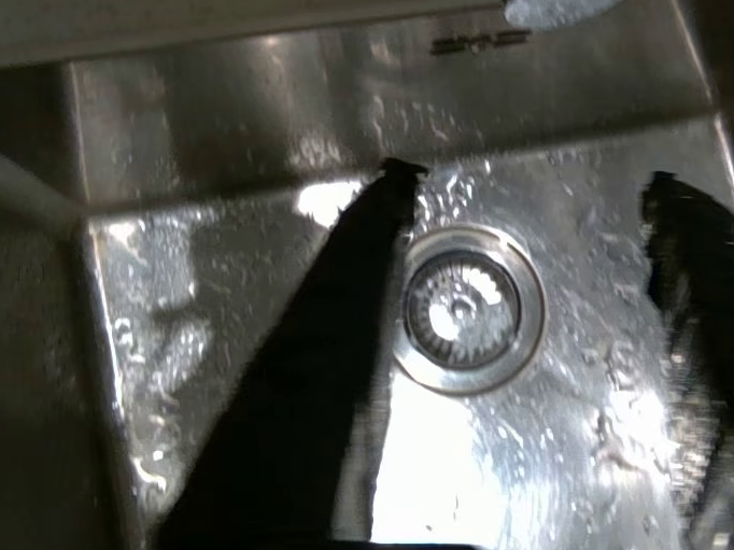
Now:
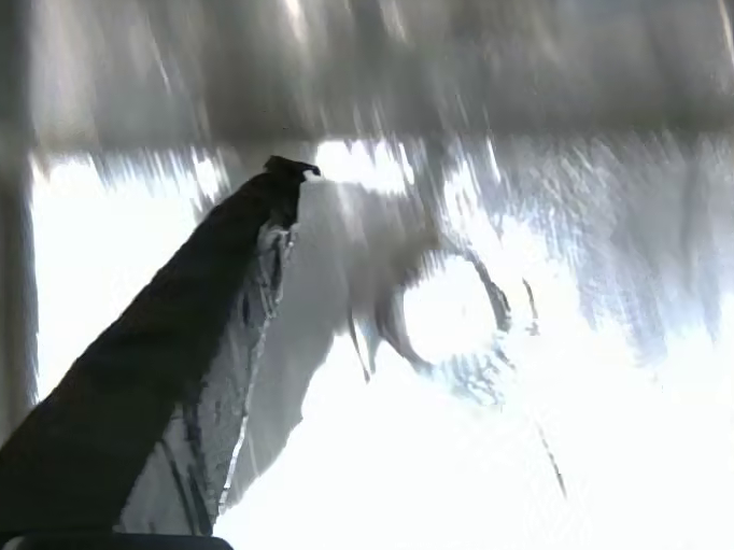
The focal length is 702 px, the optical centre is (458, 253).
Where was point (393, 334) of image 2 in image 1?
[421, 331]
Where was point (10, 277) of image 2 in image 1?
[80, 325]
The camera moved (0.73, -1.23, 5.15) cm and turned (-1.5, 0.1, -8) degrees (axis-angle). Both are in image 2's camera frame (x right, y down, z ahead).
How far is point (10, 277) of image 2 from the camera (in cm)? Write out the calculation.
Match in image 1: (80, 325)
Lens distortion: small
Without the rotation = (80, 325) rotated by (1.5, -0.1, 8) degrees = (74, 253)
Disparity in x = 74 − 10 = 64 px
Pixels from centre = 74 − 458 = -384 px
Depth = (focal length × move right − pixels from centre × move ahead) ÷ disparity = (702 × 0.73 − (-384) × 5.15) ÷ 64 = (512.46 − (-1977.6)) ÷ 64 = 2490.06 ÷ 64 = 38.9 cm
